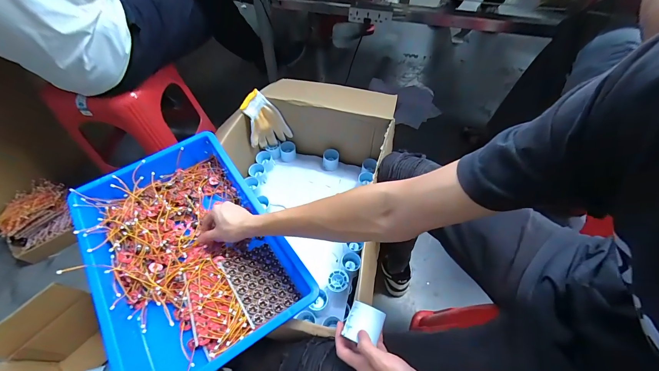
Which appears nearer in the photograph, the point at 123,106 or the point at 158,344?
the point at 158,344

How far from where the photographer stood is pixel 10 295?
0.92 m

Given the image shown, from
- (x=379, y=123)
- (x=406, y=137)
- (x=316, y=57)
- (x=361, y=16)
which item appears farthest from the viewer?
(x=316, y=57)

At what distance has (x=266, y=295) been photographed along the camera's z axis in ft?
1.60

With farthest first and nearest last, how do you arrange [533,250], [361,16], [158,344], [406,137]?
[406,137] → [361,16] → [158,344] → [533,250]

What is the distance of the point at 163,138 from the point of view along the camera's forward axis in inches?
35.59

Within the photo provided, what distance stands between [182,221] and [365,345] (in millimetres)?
424

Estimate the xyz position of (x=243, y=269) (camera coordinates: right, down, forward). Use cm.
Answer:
(-15.4, 15.1, 50.6)

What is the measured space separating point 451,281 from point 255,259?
28.71 inches

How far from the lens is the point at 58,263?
0.97 meters

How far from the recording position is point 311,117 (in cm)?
83.4

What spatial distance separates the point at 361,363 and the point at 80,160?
119.6 cm

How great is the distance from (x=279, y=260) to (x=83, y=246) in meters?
0.33

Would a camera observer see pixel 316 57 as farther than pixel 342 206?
Yes

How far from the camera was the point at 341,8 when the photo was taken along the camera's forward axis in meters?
1.05

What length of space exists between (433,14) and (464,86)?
2.177 feet

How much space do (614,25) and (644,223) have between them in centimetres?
89.3

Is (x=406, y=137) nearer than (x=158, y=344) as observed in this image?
No

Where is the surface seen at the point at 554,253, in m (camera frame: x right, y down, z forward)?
(0.329, 0.099, 0.413)

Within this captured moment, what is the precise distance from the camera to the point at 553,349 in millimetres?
341

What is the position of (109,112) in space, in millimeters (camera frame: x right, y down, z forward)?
(-624, -207, 800)

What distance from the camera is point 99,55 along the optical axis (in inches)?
26.83

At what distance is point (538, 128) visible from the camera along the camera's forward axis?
241mm
